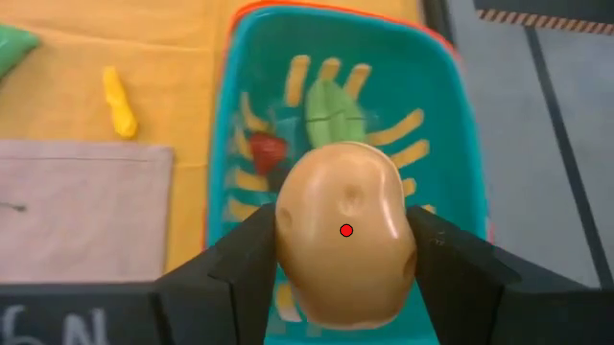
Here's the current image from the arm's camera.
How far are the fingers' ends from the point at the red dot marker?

It measures 0.023 meters.

